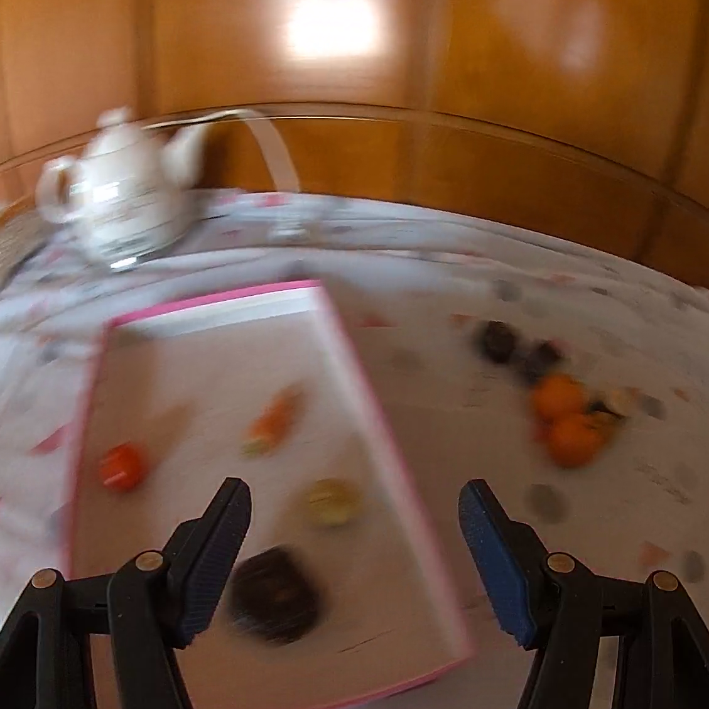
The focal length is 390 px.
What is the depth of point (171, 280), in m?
0.344
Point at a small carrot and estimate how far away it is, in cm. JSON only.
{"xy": [274, 419], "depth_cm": 23.5}
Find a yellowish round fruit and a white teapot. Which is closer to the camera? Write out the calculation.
Yellowish round fruit: at (331, 501), depth ≈ 19.5 cm
White teapot: at (124, 194), depth ≈ 34.2 cm
Depths: 19.5 < 34.2
Closer: yellowish round fruit
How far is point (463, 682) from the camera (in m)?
0.146
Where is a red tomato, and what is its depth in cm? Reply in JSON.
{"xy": [121, 465], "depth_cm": 19.6}
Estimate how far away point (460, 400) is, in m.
0.286
